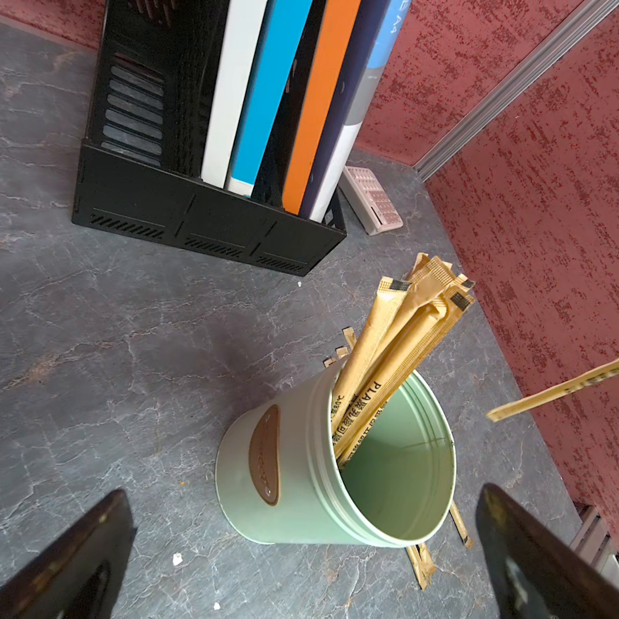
Q1. Sideways distance, fingertips to the mint-green cup at pixel (385, 504) (centimetres)?
A1. The left/right gap between the gripper fingers and the mint-green cup at pixel (385, 504) measures 5.9 cm to the right.

Q2. Robot self-check: advance 6 cm in gripper direction; still short of the mint-green cup at pixel (385, 504)? Write 1 for yes and 0 for no.
A2. 1

Q3. How much do I need to move up or down, in my own frame, to center the gripper on the mint-green cup at pixel (385, 504) (centimetres)?
A3. In the gripper frame, the vertical correction needed to align with the mint-green cup at pixel (385, 504) is 14.5 cm down.

